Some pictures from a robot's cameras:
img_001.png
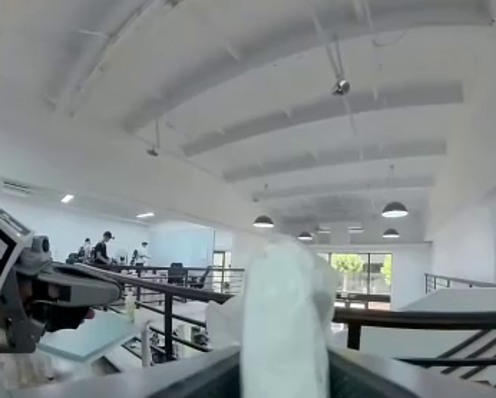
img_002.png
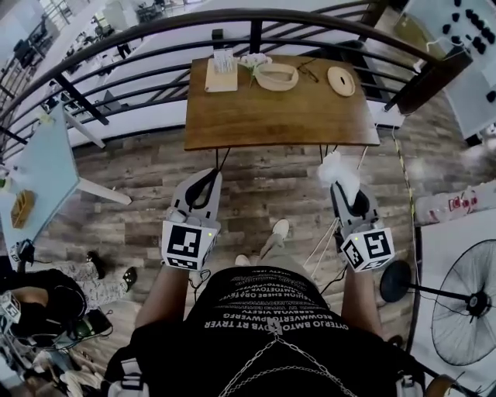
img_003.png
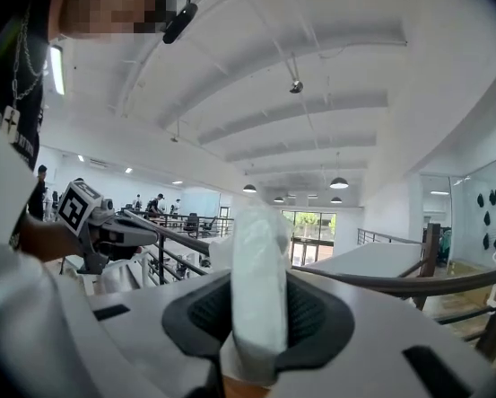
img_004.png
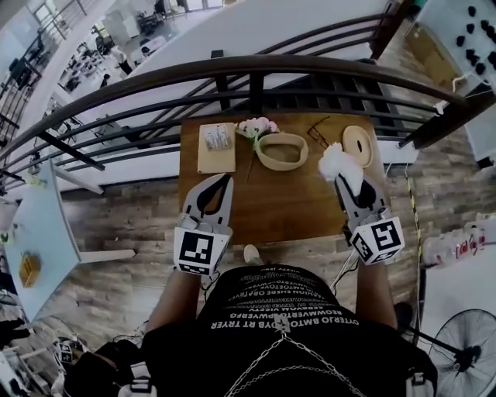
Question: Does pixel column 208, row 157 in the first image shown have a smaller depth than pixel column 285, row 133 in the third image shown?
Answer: no

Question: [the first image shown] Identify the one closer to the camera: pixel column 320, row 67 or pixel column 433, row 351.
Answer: pixel column 433, row 351

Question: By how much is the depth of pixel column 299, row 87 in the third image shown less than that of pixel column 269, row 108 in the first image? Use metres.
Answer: 2.21

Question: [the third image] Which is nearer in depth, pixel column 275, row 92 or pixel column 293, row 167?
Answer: pixel column 275, row 92

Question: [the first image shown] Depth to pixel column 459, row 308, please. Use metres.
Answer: 1.23

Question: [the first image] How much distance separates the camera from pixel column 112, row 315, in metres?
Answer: 1.43

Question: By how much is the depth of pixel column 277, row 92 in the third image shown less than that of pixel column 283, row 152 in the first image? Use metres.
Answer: 2.52

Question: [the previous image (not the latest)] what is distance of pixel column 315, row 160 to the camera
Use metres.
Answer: 4.51

